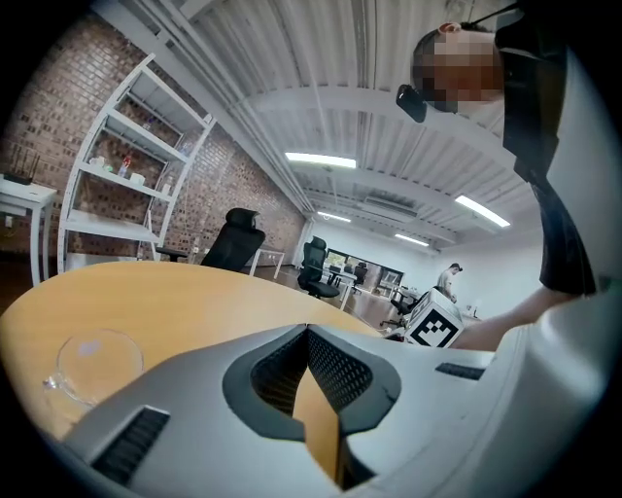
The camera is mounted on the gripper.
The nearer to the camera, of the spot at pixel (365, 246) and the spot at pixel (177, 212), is the spot at pixel (177, 212).
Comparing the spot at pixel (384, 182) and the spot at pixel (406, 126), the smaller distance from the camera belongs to the spot at pixel (406, 126).
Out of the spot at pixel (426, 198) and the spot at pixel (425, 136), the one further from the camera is the spot at pixel (426, 198).
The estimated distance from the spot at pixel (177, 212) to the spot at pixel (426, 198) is 4.31 m.
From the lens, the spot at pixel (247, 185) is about 2.76 m away.
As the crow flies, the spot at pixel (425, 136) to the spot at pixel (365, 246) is 3.91 m.
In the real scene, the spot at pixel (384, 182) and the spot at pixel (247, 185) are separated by 2.81 m, point to point.
